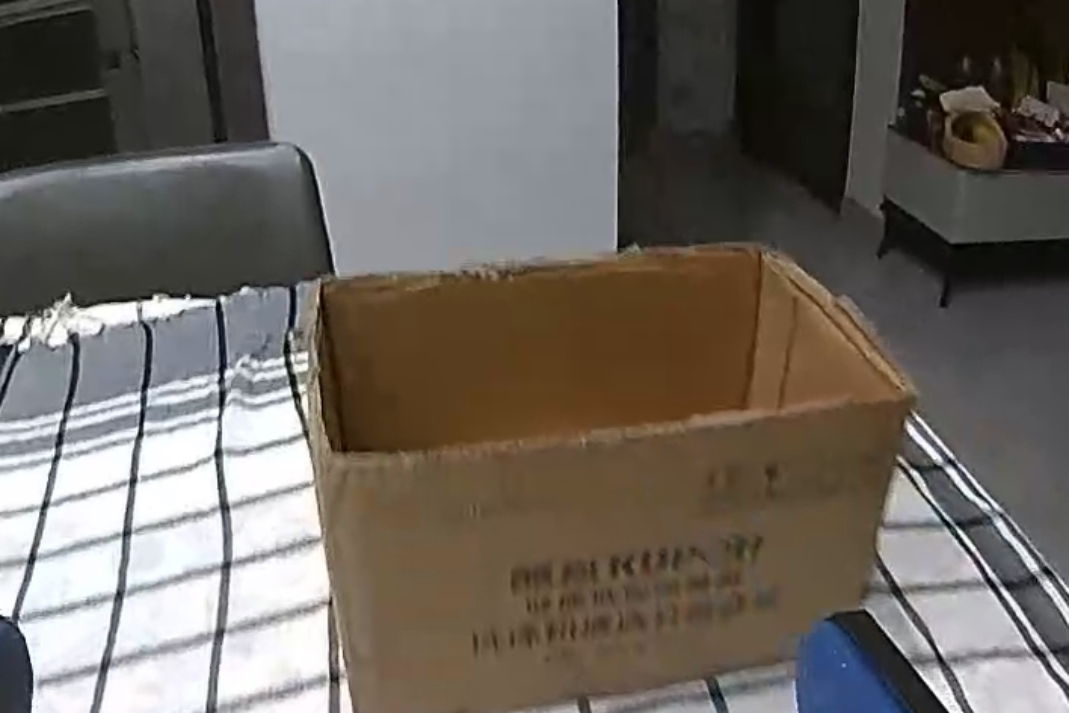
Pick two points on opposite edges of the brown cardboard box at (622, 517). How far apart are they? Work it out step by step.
Actual size ~ 20.4 cm
Edges: (595, 260), (641, 688)
Apparent size = sqrt((641 - 595)**2 + (688 - 260)**2) = 430 px
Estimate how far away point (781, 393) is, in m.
0.45
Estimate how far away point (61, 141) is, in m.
3.24
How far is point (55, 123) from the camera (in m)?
3.21
